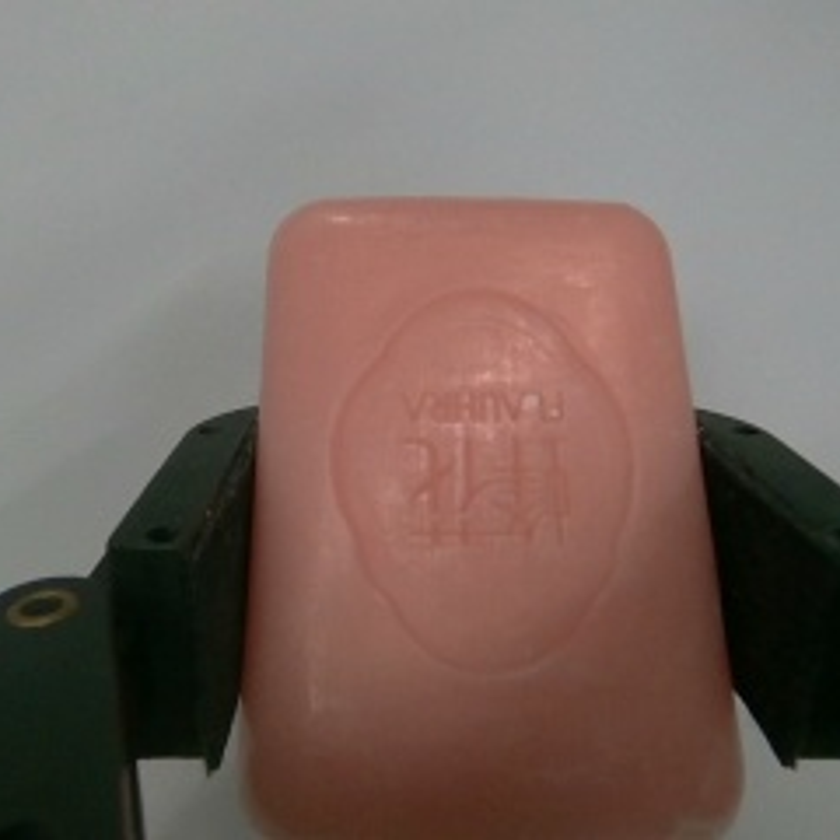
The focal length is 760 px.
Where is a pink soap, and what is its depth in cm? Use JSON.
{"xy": [488, 698], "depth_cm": 7.4}
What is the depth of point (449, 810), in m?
0.072
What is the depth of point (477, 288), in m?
0.086
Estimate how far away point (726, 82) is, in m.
0.171
